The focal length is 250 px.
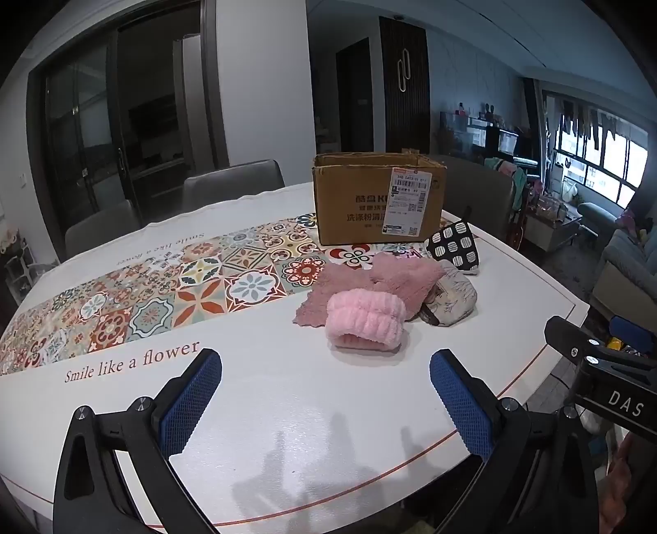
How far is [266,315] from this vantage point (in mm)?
325

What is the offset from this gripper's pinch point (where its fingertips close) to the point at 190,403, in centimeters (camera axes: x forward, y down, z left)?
(-5.4, 1.1, 5.0)

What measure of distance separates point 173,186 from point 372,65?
295.5 cm

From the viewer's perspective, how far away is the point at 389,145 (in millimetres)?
2488

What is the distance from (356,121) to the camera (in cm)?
297.0

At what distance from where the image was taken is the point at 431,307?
11.83 inches

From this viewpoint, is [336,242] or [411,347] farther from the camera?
[336,242]

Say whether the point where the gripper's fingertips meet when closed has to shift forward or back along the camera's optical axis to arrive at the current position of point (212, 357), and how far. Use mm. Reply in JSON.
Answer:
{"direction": "back", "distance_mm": 30}

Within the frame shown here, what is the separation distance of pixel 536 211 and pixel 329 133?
127.31 inches

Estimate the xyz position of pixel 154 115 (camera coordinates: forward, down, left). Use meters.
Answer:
(2.351, -2.286, 2.383)

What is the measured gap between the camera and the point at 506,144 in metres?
2.793

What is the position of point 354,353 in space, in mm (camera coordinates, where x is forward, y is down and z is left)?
(269, 81, -32)

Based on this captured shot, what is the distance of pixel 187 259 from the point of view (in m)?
0.469

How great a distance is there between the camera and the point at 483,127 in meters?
2.620

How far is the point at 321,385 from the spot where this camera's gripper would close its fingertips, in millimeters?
129

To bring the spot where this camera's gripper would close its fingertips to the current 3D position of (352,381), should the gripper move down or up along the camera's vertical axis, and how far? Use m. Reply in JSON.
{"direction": "down", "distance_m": 0.068}

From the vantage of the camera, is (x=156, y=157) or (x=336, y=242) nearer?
(x=336, y=242)

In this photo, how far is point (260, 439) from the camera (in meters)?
0.190

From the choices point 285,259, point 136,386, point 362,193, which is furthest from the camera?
point 285,259

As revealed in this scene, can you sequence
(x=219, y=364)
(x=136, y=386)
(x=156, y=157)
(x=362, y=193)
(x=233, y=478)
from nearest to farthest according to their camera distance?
1. (x=219, y=364)
2. (x=233, y=478)
3. (x=136, y=386)
4. (x=362, y=193)
5. (x=156, y=157)

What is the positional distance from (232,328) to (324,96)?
4.245m

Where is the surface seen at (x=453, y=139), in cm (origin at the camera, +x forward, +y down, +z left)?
(242.6, -168.7, -154.7)

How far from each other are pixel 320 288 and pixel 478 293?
23.9 centimetres

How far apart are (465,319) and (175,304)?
426 mm

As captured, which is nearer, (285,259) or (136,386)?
(136,386)

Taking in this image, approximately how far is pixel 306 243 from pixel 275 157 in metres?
1.274

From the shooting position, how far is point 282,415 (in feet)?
0.691
